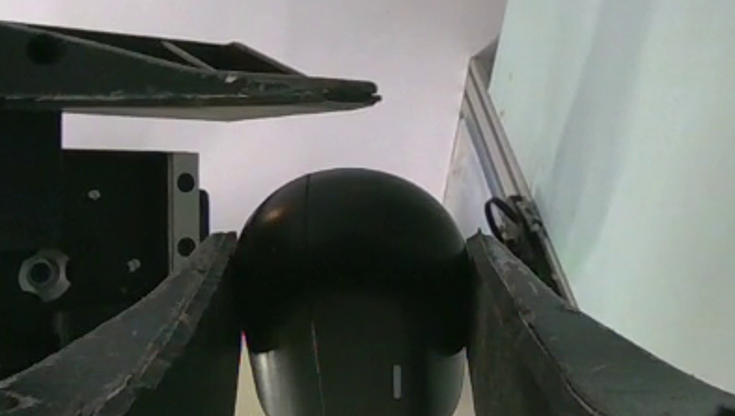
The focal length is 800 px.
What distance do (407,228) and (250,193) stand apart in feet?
2.820

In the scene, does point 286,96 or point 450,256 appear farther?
point 286,96

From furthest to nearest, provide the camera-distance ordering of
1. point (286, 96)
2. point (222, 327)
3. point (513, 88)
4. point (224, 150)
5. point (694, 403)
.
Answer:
point (224, 150) > point (513, 88) > point (286, 96) > point (222, 327) > point (694, 403)

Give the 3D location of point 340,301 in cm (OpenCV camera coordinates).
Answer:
(-0.4, 1.4, 12.3)

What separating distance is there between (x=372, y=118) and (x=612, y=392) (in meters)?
0.845

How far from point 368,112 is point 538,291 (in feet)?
2.644

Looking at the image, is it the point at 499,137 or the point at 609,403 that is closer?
the point at 609,403

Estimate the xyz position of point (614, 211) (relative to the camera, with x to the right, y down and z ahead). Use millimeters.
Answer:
(164, 2, 536)

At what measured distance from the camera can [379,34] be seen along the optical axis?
2.745 ft

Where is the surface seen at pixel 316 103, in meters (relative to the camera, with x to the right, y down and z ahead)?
(-0.012, -0.024, 0.185)

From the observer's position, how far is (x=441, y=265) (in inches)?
4.99

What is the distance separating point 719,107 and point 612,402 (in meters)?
0.381

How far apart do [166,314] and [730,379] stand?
14.98 inches

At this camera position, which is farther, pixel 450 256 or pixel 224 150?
pixel 224 150

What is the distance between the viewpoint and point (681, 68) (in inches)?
17.69

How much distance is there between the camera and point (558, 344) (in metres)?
0.092

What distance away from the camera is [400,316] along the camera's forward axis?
0.125 metres

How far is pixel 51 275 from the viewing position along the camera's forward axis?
23.1 cm

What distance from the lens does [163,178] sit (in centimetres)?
24.9

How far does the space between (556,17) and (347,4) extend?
0.839 ft

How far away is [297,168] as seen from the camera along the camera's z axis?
0.951 meters

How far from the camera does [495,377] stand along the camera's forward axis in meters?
0.119

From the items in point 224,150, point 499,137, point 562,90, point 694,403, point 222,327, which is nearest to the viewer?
point 694,403
